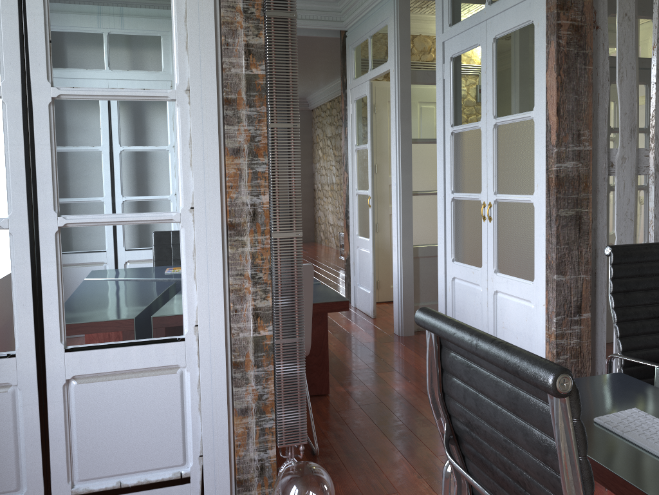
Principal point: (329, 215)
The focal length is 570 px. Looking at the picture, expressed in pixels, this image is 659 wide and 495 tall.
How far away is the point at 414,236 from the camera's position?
4768mm

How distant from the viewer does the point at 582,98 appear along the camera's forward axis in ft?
7.68

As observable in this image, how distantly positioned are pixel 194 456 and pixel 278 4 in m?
1.67

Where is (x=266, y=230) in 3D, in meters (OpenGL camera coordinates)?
(-0.23, -0.05, -2.10)

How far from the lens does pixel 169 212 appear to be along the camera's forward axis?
6.67 ft

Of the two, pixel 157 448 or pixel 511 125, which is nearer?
pixel 157 448

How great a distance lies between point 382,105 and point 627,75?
3.51m

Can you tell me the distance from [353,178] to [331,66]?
11.3 ft

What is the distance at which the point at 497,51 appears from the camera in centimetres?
321

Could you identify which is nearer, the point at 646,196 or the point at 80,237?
the point at 80,237

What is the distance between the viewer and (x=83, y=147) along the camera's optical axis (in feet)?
6.38

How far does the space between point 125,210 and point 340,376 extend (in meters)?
2.19

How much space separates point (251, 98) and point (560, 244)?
1.38 meters

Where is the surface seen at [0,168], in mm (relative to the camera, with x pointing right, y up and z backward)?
(-1083, 155, -1879)

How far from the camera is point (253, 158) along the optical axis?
207 cm

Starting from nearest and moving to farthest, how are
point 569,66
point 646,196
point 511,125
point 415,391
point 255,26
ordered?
point 255,26
point 569,66
point 511,125
point 415,391
point 646,196

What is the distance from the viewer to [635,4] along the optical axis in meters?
2.45

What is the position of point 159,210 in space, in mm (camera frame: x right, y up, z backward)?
(-605, 18, -2025)

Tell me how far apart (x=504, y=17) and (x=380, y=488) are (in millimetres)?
2445

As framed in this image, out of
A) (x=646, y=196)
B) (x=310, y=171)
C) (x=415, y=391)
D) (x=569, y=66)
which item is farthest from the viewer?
(x=310, y=171)

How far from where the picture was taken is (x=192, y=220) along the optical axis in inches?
80.5

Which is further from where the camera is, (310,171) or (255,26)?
(310,171)

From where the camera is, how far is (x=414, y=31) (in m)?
5.91
